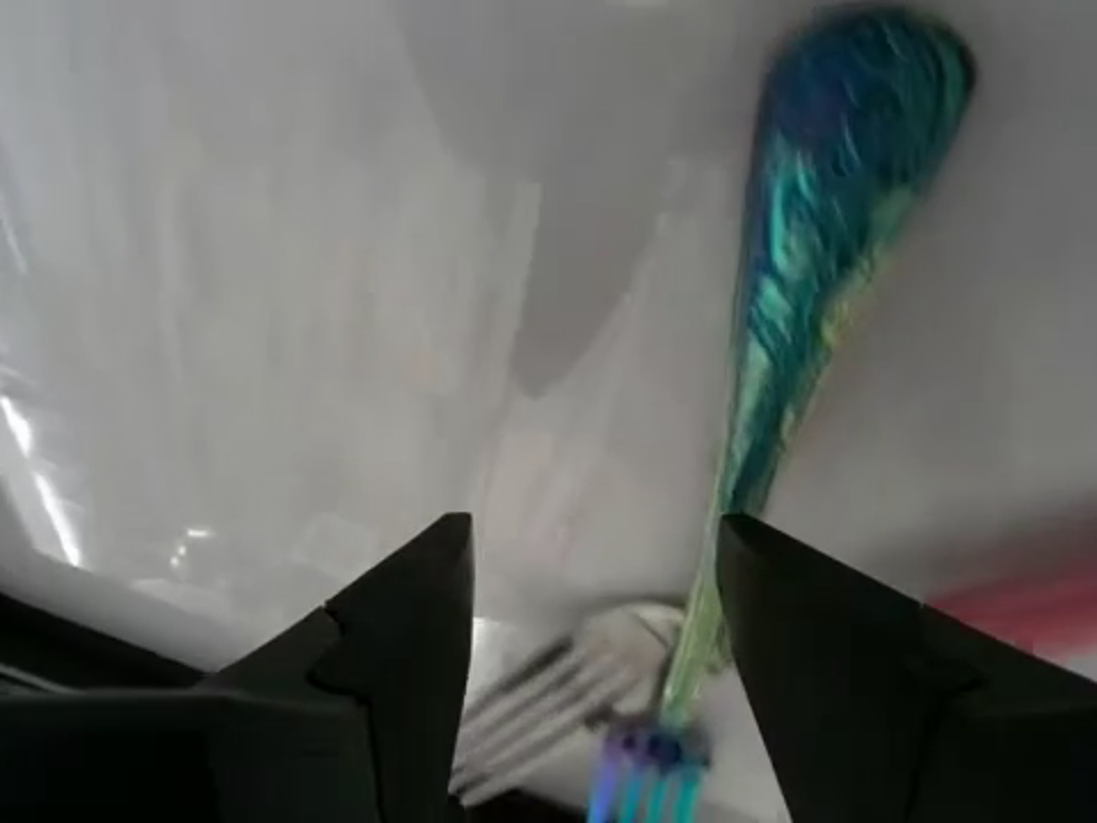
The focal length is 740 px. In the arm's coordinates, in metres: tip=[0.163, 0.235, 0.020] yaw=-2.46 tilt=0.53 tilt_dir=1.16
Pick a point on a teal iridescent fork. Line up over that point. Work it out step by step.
Teal iridescent fork: at (796, 344)
Where the gripper would land: (660, 445)
Offset right in the image ≈ 0.020 m
Offset up in the image ≈ 0.028 m
Image right, in the arm's axes = (cos(yaw), sin(yaw)) = (cos(-2.46), sin(-2.46)) = (-0.777, -0.630)
Image up, in the arm's axes = (-sin(yaw), cos(yaw)) = (0.630, -0.777)
Move = offset right × image right + offset up × image up = 0.020 × (-0.777, -0.630) + 0.028 × (0.630, -0.777) = (0.002, -0.034) m
Goal = tip + move = (0.163, 0.235) + (0.002, -0.034) = (0.165, 0.201) m
Length of the move = √(0.002² + (-0.034)²) = 0.034 m
Lined up before the move (within 0.02 m)? 0.034 ≥ 0.02, so no
